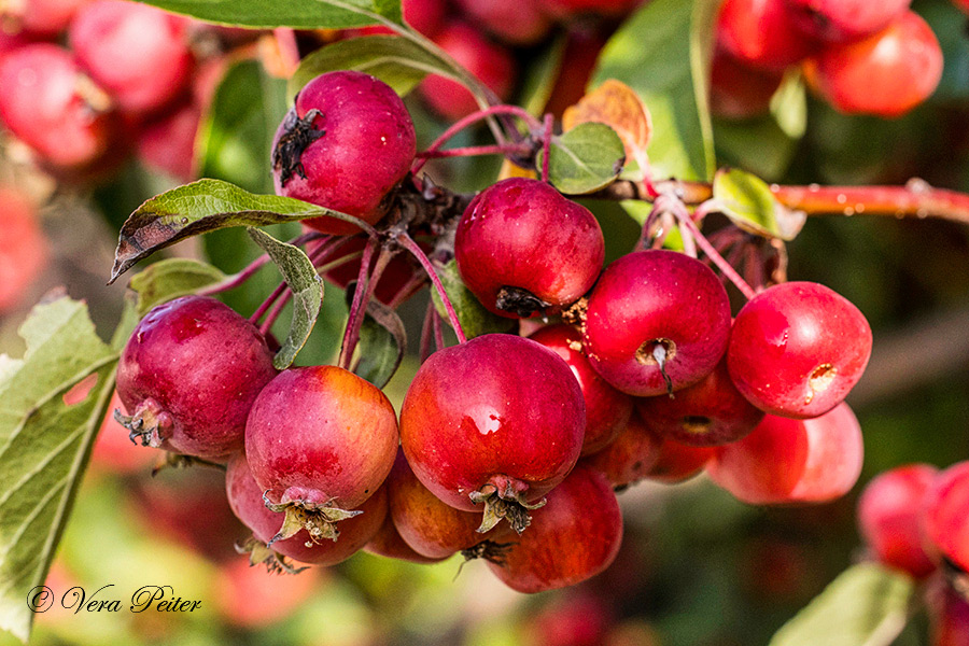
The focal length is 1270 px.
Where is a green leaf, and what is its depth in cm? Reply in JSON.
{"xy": [204, 216], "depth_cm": 19.6}
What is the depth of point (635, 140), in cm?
25.8
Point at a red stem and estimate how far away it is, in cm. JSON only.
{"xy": [356, 300], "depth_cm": 21.6}
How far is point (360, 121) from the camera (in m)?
0.213
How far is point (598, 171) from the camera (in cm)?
23.2
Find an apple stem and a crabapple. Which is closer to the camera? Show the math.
Apple stem: at (469, 123), depth ~ 24.8 cm
Crabapple: at (493, 424), depth ~ 19.3 cm
Depths: 19.3 < 24.8
Answer: crabapple
